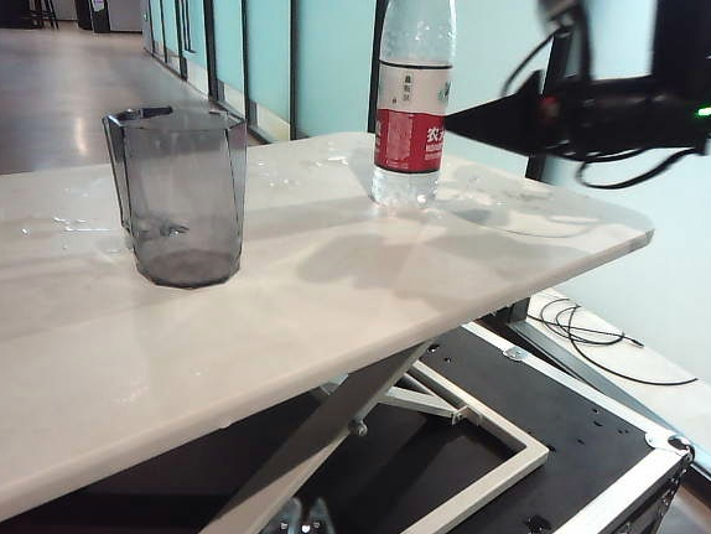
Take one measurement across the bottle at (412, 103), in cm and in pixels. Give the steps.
Actual span ≈ 6.2 cm
Edges: (378, 101), (446, 105)
Span in the image = √((446 − 378)² + (105 − 101)²) = 68 px
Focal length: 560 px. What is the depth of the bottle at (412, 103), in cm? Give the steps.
Distance = focal length × actual span ÷ span in the image = 560 × 6.2 ÷ 68 = 51.1 cm
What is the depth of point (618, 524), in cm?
63.0
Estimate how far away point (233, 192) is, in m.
0.36
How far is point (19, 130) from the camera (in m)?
3.63
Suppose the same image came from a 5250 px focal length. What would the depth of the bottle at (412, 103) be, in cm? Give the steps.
Distance = focal length × actual span ÷ span in the image = 5250 × 6.2 ÷ 68 = 478.7 cm
